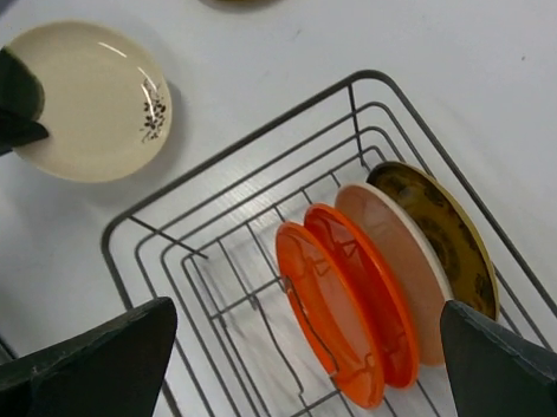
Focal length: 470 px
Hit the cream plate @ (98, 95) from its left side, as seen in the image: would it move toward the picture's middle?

yes

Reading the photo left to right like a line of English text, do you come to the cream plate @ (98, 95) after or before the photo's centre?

before

